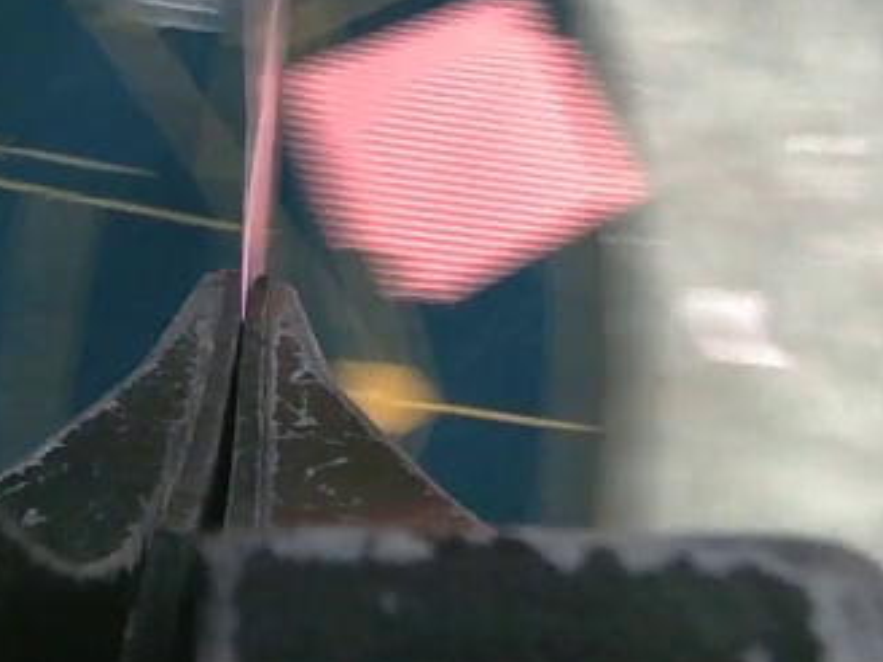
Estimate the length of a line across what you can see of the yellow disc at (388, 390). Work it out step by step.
True span ≈ 2.9 cm
Edges: (360, 361), (422, 424)
Apparent span = √((422 − 360)² + (424 − 361)²) = 88 px
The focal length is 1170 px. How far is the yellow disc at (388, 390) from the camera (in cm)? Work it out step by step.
Distance = focal length × true span / apparent span = 1170 × 2.9 / 88 = 38.6 cm
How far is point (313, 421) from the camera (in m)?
0.095
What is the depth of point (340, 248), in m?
0.376
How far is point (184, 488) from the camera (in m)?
0.082
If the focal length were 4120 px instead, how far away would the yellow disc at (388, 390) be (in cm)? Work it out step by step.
Distance = focal length × true span / apparent span = 4120 × 2.9 / 88 = 135.8 cm
